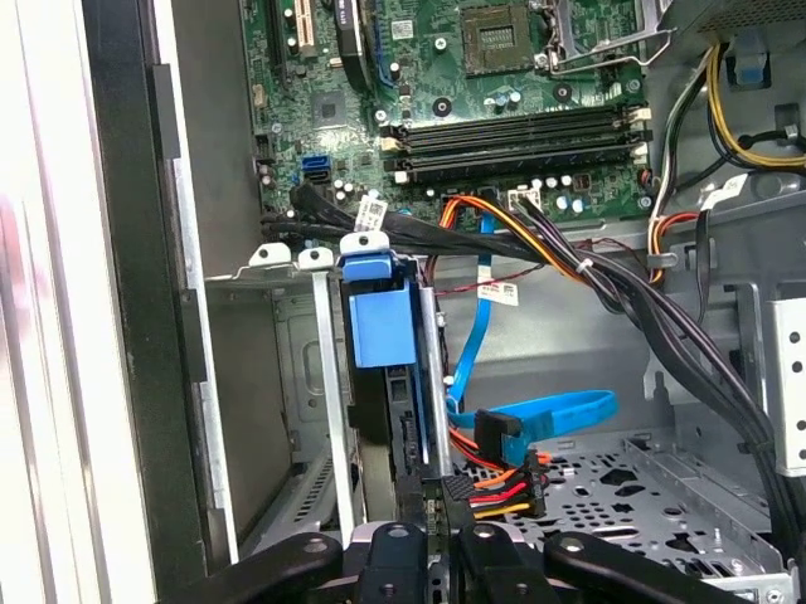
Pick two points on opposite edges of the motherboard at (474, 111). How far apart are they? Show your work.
Real span ≈ 24.2 cm
Edges: (252, 111), (647, 111)
Span in pixels = 647 − 252 = 395 px
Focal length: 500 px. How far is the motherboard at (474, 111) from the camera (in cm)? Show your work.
Distance = focal length × real span ÷ span in pixels = 500 × 24.2 ÷ 395 = 30.6 cm
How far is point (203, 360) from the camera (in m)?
0.17
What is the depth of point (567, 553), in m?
0.10
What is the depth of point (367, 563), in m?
0.10
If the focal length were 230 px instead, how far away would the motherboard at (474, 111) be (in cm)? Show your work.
Distance = focal length × real span ÷ span in pixels = 230 × 24.2 ÷ 395 = 14.1 cm
